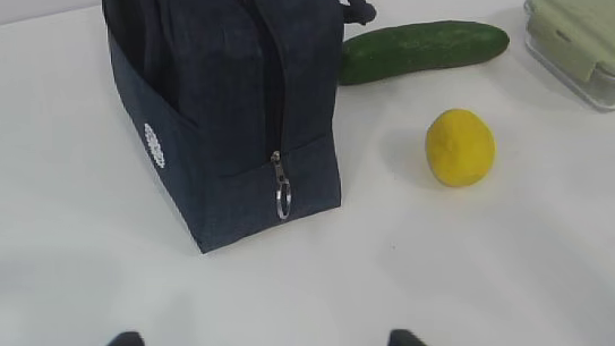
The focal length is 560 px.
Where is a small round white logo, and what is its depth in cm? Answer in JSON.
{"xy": [153, 144], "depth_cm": 39.3}
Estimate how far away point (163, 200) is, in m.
0.439
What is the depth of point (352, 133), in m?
0.487
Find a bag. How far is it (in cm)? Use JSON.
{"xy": [225, 55], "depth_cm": 29.2}
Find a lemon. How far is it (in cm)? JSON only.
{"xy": [460, 142], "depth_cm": 42.8}
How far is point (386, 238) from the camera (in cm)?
41.6
